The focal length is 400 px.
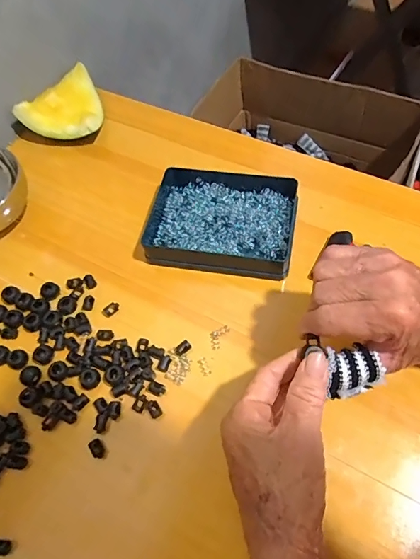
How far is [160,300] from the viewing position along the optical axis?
0.40 metres

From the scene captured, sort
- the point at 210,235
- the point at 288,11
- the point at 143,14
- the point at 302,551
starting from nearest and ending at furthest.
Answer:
the point at 302,551 < the point at 210,235 < the point at 143,14 < the point at 288,11

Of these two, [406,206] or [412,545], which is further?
[406,206]

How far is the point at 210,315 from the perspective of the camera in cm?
38.4

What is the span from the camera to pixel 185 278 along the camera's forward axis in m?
0.41

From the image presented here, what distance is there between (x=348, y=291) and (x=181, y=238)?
206 mm

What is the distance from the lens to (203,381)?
35.2 centimetres

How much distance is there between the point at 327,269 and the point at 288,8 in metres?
1.29

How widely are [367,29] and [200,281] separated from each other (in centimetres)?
129.4

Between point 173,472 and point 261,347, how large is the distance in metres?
0.13

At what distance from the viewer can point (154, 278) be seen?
0.41 metres

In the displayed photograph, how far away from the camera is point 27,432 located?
34.8 centimetres

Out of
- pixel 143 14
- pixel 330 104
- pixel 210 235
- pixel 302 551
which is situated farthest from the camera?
pixel 330 104

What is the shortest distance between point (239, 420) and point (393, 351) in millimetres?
111

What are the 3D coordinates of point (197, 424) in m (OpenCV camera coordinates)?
(-0.010, 0.121, 0.334)

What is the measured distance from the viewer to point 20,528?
0.31m

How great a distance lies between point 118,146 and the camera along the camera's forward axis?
0.52 metres

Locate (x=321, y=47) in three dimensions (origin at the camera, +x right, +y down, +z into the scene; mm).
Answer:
(389, -803, 1368)

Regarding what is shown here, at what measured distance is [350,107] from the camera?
3.028ft

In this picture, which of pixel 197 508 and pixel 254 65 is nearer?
pixel 197 508

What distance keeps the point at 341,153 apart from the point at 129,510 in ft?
3.24

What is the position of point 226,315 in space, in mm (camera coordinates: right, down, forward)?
(17, 34, 382)

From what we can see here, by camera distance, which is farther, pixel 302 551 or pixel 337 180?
pixel 337 180
